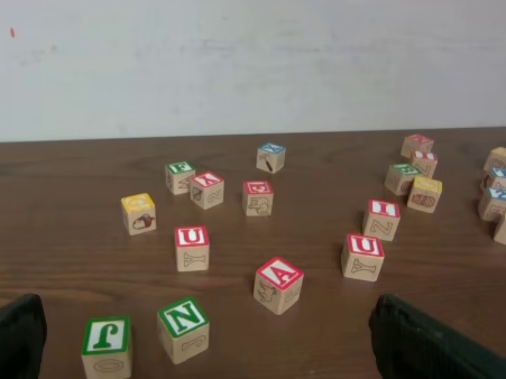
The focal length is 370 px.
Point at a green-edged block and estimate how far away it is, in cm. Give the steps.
Position in the image: (184, 319)
Edges: (165, 326), (200, 308)
Size in pixels = sqrt((200 - 165)^2 + (326 - 308)^2) = 39 px
Actual size ≈ 2.9 cm
Depth = focal length * actual size / size in pixels = 370 * 2.9 / 39 = 27.5 cm
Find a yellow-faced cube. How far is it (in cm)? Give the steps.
Position in the image: (137, 204)
Edges: (135, 196), (142, 232)
Size in pixels = sqrt((142 - 135)^2 + (232 - 196)^2) = 37 px
Actual size ≈ 4.0 cm
Depth = focal length * actual size / size in pixels = 370 * 4.0 / 37 = 40.0 cm
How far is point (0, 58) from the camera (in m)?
0.539
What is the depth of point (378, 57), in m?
0.594
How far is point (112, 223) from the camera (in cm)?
41.3
